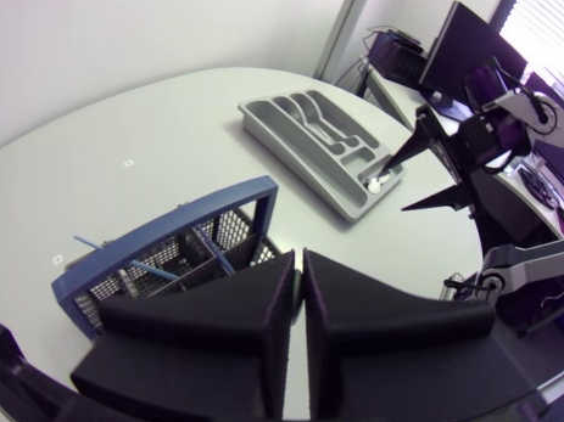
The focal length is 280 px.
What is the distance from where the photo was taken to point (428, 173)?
2.423ft

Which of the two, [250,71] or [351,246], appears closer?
[351,246]

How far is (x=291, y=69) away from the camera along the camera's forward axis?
3.781ft

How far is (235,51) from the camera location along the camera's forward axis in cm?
83.0

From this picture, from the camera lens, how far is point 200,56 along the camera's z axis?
0.739m

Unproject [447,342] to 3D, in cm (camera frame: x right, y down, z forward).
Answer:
(2.9, 2.4, 3.9)

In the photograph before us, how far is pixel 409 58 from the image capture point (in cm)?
110.3

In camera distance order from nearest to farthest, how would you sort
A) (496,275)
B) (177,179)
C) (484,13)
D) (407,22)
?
(496,275) → (177,179) → (484,13) → (407,22)

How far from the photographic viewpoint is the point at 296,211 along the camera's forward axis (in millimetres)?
513

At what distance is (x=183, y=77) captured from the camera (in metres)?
0.710

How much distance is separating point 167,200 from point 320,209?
11.25 inches

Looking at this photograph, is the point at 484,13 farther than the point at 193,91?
Yes

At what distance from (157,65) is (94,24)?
0.816ft

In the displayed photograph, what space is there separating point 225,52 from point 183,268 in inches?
29.62

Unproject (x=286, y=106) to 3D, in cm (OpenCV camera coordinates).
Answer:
(1.1, -26.7, 67.0)

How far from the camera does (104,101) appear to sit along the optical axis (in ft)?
1.827

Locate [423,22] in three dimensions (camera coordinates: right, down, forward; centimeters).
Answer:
(103.9, -138.8, 149.6)

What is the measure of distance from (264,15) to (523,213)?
2217 mm

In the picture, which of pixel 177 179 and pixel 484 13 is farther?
pixel 484 13

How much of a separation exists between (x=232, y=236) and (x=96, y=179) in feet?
0.968

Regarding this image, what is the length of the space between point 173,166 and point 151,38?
390mm

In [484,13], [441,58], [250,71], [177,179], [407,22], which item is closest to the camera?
[177,179]

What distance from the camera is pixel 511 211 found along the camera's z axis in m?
1.614
